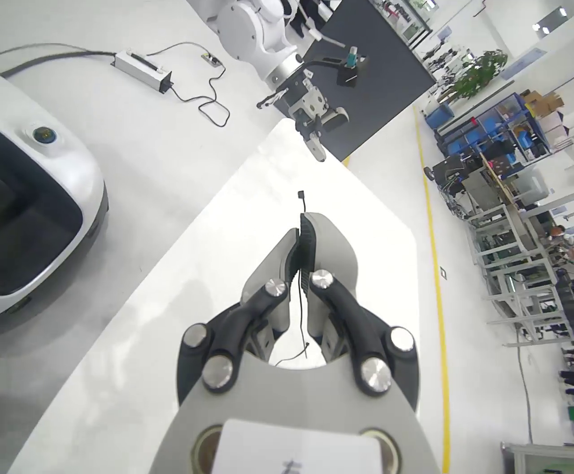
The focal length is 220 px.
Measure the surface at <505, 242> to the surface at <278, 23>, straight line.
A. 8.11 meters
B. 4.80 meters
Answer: B.
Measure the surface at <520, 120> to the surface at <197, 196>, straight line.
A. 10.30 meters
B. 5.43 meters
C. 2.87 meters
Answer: B.
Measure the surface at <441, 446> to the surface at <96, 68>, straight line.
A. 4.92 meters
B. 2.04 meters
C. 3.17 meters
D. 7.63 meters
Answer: C.
